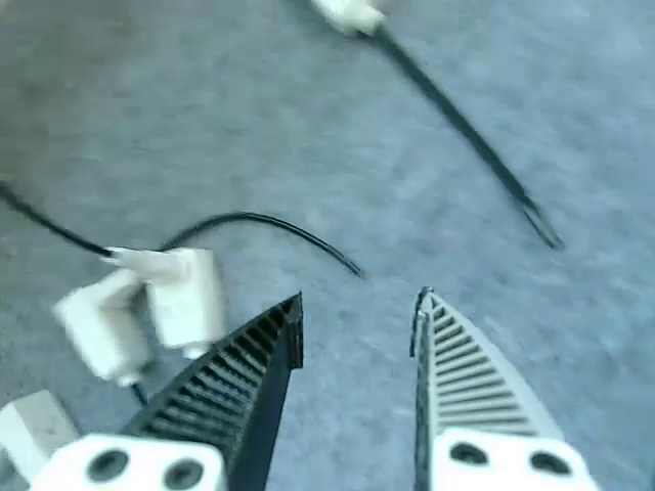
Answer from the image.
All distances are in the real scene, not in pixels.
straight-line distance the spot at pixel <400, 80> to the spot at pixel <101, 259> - 20.0 centimetres.
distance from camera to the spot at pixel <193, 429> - 8.3 centimetres.
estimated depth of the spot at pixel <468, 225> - 21.3 centimetres.
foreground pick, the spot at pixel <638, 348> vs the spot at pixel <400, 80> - The spot at pixel <638, 348>.
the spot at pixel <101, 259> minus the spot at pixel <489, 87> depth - 6.7 centimetres.
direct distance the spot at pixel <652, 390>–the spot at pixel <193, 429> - 19.3 centimetres.
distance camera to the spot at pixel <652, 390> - 19.0 centimetres.
